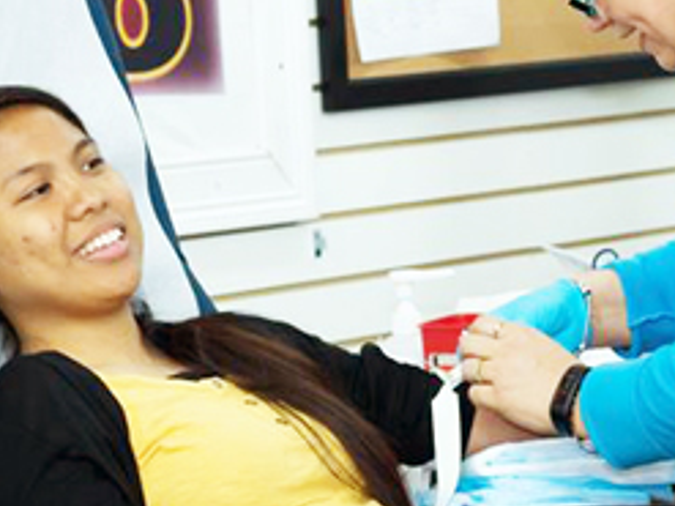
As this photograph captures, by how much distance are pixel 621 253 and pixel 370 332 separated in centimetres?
54

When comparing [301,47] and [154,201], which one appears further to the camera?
[301,47]

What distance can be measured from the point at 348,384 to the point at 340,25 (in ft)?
2.89

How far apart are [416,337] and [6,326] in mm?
578

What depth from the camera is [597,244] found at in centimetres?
355

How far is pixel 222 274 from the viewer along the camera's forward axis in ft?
10.2

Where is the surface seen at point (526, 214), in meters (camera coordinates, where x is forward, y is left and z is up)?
(3.44, -0.31, 0.06)

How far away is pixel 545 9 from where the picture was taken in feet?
11.1

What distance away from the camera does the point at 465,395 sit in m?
2.45

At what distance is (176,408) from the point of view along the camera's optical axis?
217 cm

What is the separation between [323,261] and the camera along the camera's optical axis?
3.22 m

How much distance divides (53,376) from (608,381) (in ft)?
1.85

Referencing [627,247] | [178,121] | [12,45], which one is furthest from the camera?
[627,247]

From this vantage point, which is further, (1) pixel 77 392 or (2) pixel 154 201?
(2) pixel 154 201

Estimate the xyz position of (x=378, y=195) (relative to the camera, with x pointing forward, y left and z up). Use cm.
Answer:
(327, -6, 9)

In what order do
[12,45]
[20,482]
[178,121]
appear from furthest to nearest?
1. [178,121]
2. [12,45]
3. [20,482]

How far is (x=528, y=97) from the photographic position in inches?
135

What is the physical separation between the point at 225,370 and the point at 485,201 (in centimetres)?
115

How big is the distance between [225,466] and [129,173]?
0.56 m

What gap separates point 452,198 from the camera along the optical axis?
3.35 metres

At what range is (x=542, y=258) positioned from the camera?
3.48 meters

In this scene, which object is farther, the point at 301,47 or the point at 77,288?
the point at 301,47

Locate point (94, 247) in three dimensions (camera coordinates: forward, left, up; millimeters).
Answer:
(2299, 265, 6)
